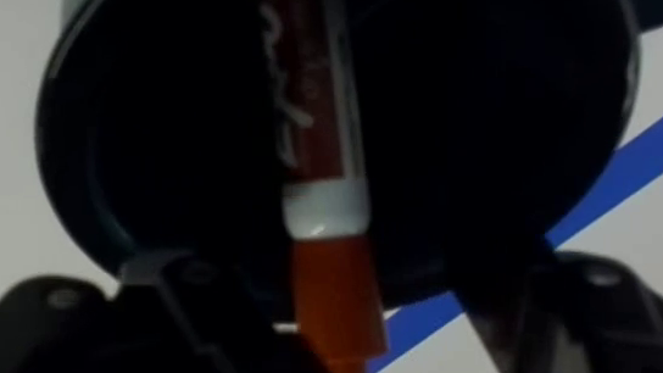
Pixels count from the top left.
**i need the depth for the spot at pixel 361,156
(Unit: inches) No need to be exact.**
Roughly 7in from the viewpoint.

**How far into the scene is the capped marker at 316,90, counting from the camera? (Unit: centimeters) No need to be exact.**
17cm from the camera.

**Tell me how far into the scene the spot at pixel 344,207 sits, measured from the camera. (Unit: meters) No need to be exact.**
0.17m.

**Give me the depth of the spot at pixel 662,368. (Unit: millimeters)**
Looks like 106mm.

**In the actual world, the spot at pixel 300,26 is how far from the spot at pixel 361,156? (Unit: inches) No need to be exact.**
I get 1in.

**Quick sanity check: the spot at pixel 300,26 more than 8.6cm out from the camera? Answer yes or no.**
yes

